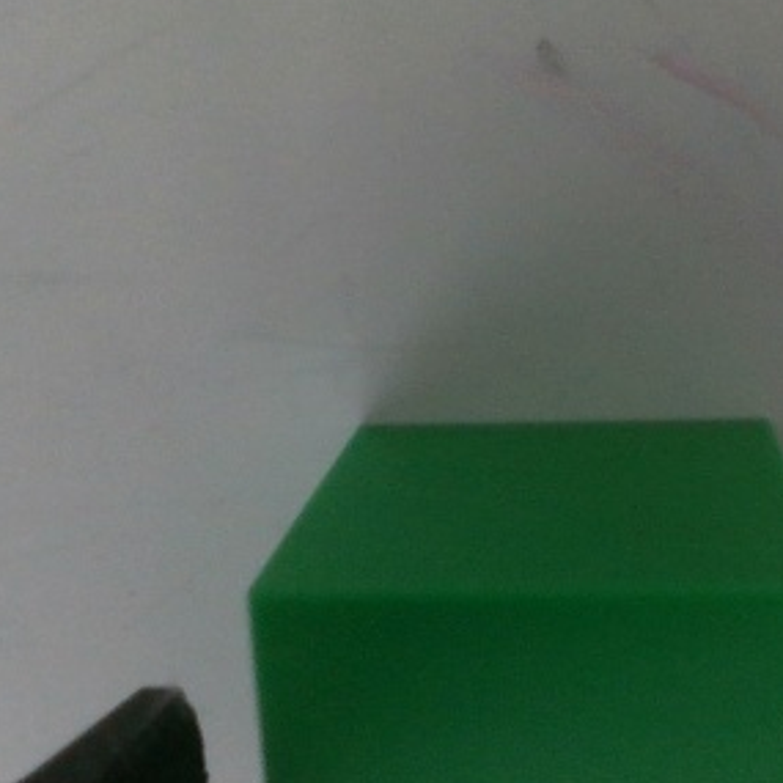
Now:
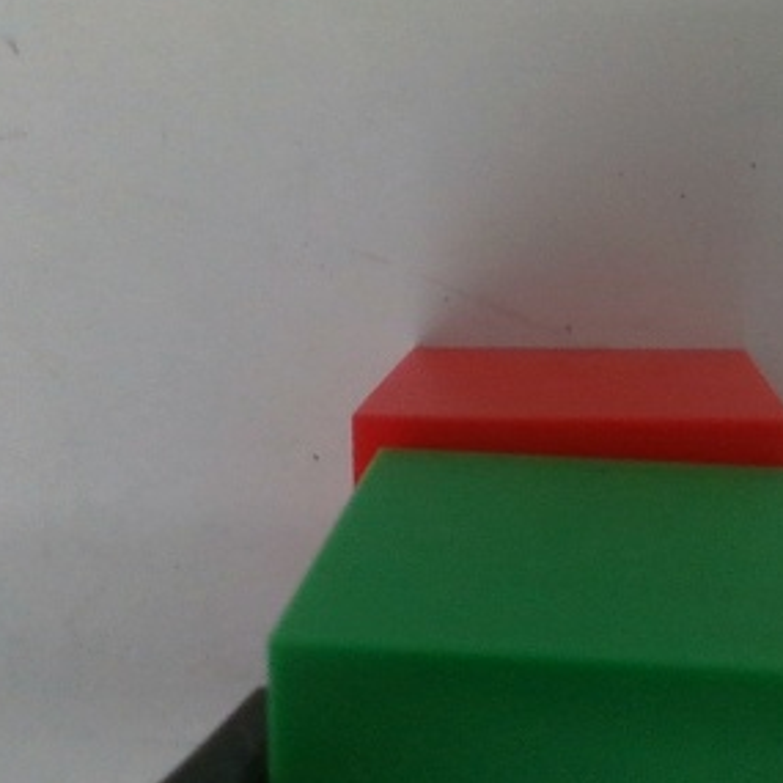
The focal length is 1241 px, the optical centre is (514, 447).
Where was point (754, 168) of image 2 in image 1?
out of view
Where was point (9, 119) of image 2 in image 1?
out of view
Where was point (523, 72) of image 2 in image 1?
out of view
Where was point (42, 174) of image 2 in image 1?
out of view
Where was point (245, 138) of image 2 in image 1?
out of view
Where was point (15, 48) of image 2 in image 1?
out of view
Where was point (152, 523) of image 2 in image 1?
out of view
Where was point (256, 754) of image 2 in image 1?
on the gripper
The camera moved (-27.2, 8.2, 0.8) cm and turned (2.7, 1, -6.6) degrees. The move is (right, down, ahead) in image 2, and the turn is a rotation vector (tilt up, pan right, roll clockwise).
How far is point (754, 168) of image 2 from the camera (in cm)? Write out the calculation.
Same point in image 1: out of view, so can't triangulate
Depth: about 17.5 cm
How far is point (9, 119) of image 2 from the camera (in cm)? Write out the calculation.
Same point in image 1: out of view, so can't triangulate
Depth: about 17.5 cm
